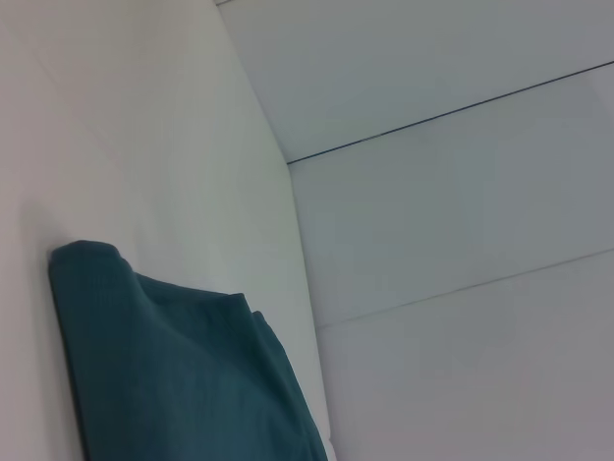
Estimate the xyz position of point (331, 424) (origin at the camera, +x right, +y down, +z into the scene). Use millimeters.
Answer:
(38, 300, 929)

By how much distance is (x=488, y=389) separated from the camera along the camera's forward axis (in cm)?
89.8

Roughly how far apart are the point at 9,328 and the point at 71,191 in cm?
10.4

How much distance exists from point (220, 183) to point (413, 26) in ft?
1.694

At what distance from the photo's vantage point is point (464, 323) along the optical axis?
961 millimetres

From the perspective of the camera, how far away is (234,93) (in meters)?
0.881

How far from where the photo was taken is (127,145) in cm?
43.2

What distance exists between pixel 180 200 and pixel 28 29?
0.652 feet

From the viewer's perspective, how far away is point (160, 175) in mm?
482

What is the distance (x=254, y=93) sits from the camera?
41.71 inches

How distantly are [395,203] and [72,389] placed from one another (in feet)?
2.892

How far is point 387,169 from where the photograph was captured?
1.153 meters

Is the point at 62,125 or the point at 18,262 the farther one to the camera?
the point at 62,125

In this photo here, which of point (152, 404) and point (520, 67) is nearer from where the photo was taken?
point (152, 404)

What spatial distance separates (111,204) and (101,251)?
2.96 inches

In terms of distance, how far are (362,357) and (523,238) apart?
1.098 ft

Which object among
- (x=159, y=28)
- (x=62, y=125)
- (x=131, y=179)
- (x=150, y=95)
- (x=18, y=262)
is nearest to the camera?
(x=18, y=262)

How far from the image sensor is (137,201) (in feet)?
1.379

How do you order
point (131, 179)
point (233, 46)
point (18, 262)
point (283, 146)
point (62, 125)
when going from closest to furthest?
point (18, 262)
point (62, 125)
point (131, 179)
point (233, 46)
point (283, 146)

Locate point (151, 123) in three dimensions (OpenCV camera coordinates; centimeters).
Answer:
(-12.9, -8.9, 49.9)

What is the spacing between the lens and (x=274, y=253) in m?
0.847

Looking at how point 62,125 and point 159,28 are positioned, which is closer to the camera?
point 62,125

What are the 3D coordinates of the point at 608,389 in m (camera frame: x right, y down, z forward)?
(0.428, 0.226, 0.860)
